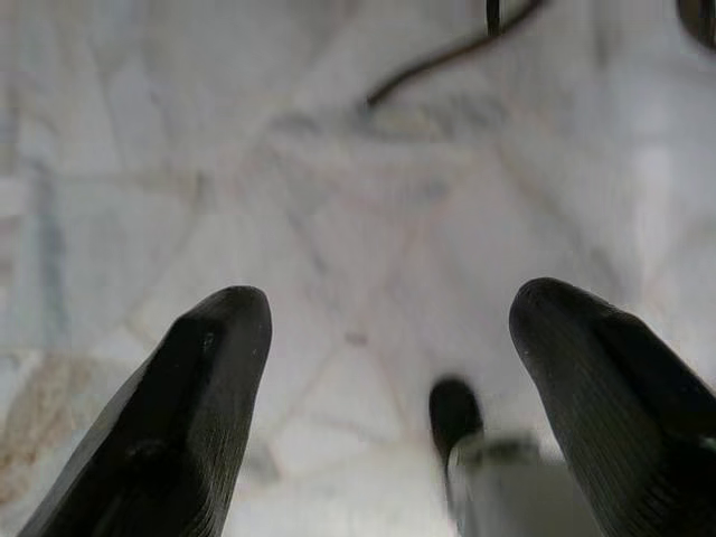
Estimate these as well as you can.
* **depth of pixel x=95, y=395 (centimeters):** 76.1
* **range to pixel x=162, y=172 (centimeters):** 83.0
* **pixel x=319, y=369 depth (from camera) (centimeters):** 68.7
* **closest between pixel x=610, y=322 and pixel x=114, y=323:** pixel x=610, y=322
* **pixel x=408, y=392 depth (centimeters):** 65.9
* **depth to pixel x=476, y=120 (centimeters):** 73.2
